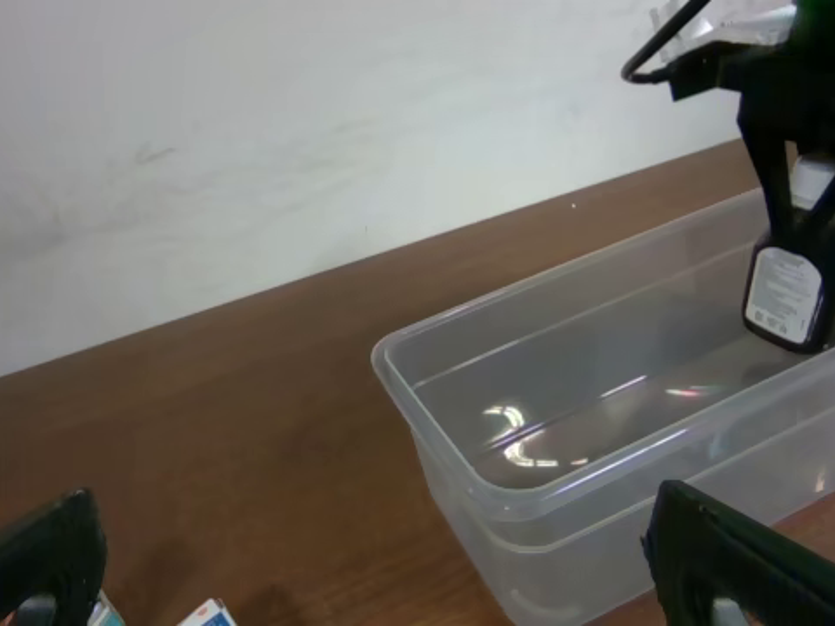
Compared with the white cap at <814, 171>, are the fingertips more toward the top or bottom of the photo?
bottom

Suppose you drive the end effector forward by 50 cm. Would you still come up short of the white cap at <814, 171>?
no

